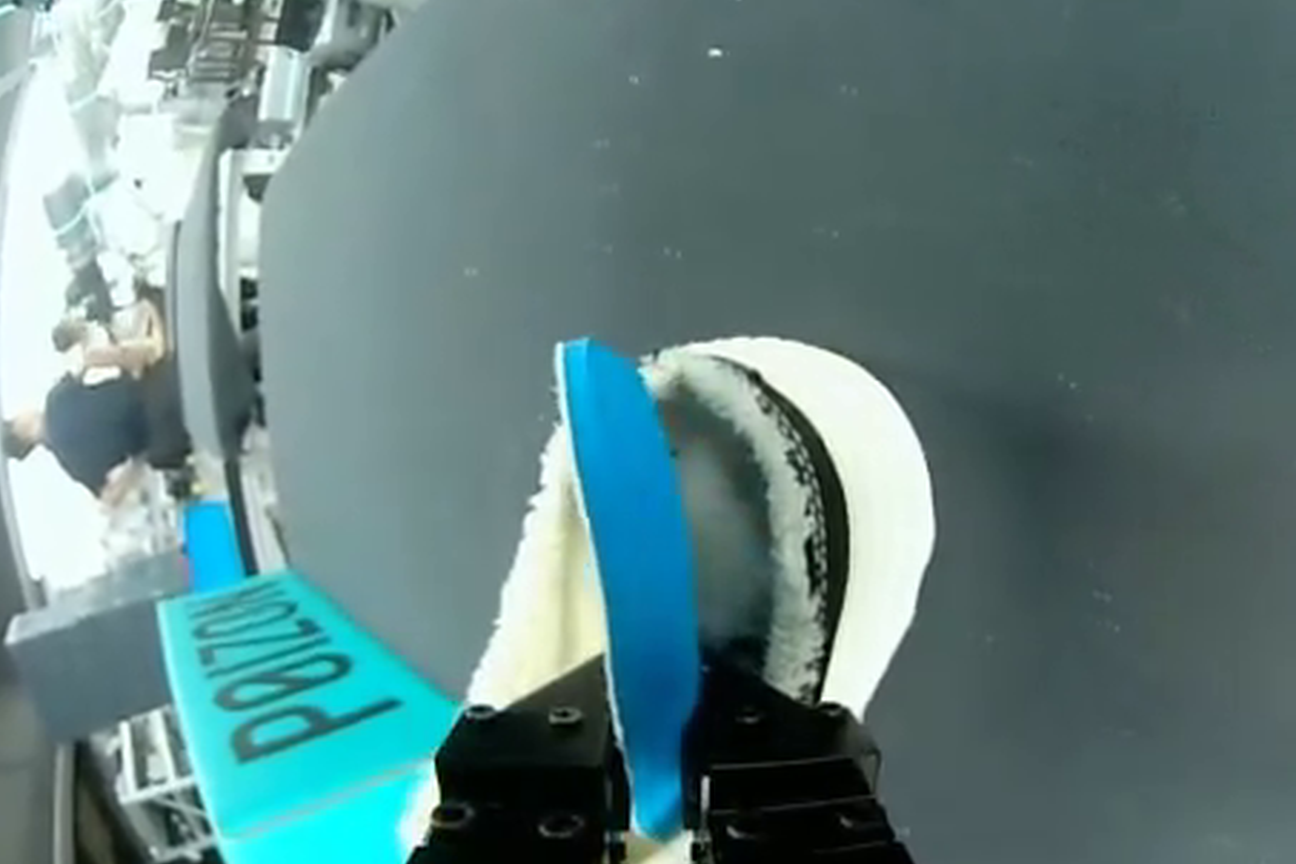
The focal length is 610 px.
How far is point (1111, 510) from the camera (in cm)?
9.5
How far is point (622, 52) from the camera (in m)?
0.159
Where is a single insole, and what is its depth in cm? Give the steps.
Location: (622, 570)
Endpoints: (603, 591), (693, 576)
Apparent span = sqrt((693 - 603)^2 + (591 - 576)^2) = 91 px
Actual span ≈ 1.3 cm
Distance from the camera = focal length * actual span / apparent span = 610 * 1.3 / 91 = 8.7 cm
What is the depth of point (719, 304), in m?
0.151
